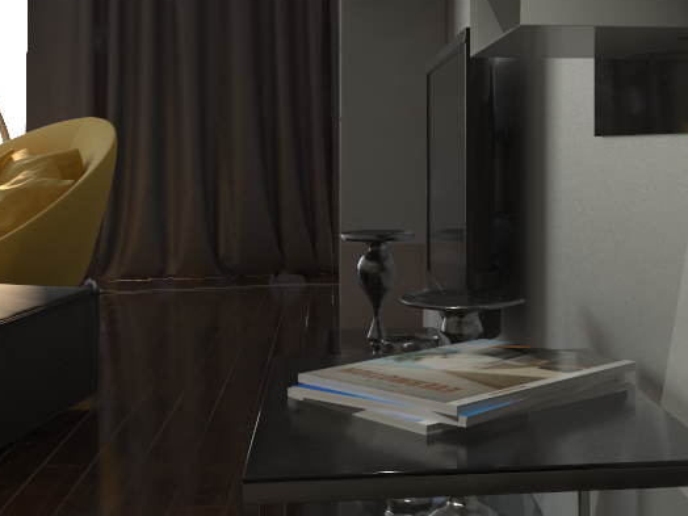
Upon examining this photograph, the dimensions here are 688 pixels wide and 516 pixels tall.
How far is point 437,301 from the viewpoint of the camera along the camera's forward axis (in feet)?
6.60

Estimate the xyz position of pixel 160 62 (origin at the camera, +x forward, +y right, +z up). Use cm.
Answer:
(744, -115, 124)

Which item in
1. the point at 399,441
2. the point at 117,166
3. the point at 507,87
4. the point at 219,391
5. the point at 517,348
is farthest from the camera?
the point at 117,166

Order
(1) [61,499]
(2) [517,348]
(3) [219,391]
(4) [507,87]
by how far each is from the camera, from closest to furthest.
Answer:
(2) [517,348]
(4) [507,87]
(1) [61,499]
(3) [219,391]

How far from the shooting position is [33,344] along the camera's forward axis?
138 inches

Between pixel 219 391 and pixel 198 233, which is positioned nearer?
pixel 219 391

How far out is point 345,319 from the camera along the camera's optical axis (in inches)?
214

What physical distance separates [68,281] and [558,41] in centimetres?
432

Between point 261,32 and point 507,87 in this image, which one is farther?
point 261,32

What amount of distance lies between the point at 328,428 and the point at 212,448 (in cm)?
223

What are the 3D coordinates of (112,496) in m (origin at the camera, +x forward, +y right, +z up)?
(2.98, -0.56, -0.58)

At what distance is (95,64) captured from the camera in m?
7.32

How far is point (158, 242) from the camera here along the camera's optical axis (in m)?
7.56

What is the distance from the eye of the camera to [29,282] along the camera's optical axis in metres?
5.19

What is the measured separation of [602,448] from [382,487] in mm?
222

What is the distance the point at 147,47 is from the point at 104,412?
12.8ft

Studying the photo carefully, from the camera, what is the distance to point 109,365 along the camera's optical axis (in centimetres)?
471

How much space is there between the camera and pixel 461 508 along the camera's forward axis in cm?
207

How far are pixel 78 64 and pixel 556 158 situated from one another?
221 inches

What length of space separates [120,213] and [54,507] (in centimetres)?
478

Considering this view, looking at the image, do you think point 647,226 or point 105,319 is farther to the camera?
point 105,319

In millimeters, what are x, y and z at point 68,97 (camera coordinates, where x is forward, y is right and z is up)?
(7341, -1685, 997)

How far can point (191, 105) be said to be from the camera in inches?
291
